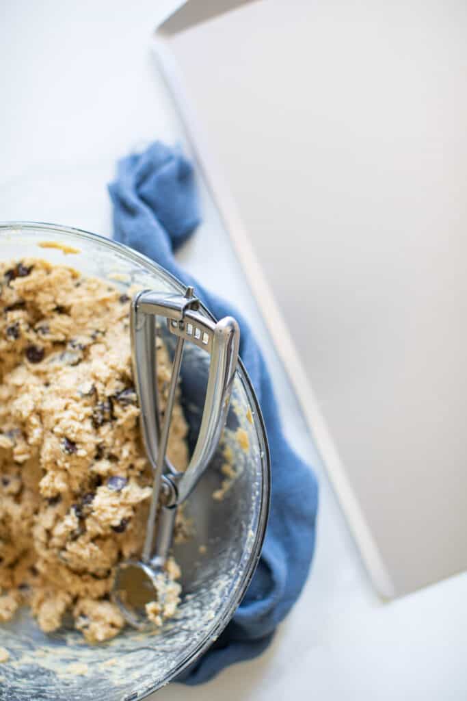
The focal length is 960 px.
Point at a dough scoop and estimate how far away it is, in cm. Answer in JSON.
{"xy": [156, 433], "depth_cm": 58.0}
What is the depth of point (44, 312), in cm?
58.2
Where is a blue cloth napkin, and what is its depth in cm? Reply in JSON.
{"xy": [293, 482], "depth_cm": 61.2}
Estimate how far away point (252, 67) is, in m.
0.61
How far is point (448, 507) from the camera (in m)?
0.61
